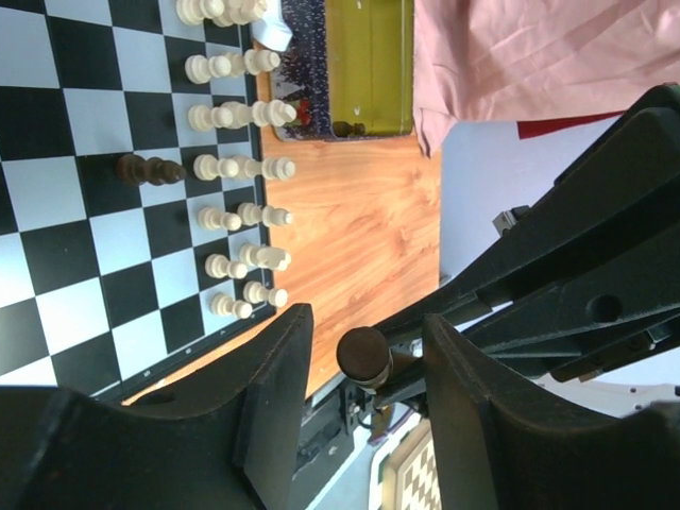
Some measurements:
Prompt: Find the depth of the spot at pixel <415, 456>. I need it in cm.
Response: 72.1 centimetres

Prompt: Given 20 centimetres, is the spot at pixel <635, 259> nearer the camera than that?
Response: yep

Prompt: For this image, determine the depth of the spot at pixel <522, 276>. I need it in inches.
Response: 5.8 inches

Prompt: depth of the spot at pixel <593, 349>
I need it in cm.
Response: 15.7 centimetres

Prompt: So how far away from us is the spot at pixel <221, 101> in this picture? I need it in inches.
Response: 12.2 inches

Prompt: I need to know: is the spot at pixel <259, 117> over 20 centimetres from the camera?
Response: yep

